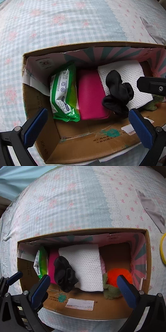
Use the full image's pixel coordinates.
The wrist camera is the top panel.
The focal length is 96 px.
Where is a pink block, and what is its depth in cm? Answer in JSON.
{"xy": [92, 95], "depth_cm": 17.6}
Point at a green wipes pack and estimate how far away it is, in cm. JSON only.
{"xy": [64, 93], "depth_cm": 15.8}
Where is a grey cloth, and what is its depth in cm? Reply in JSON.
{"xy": [151, 31], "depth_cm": 29.4}
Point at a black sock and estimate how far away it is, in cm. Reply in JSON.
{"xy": [118, 93], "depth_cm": 15.3}
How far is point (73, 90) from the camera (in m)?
0.171
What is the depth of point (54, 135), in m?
0.159
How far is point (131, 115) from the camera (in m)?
0.100
